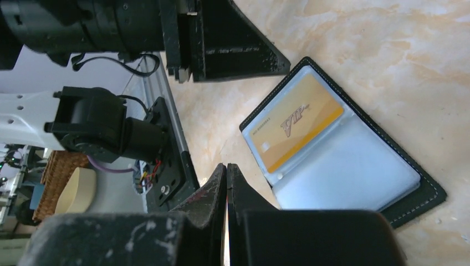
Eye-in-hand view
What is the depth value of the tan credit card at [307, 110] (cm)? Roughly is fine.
21 cm
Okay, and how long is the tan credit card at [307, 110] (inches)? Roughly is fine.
3 in
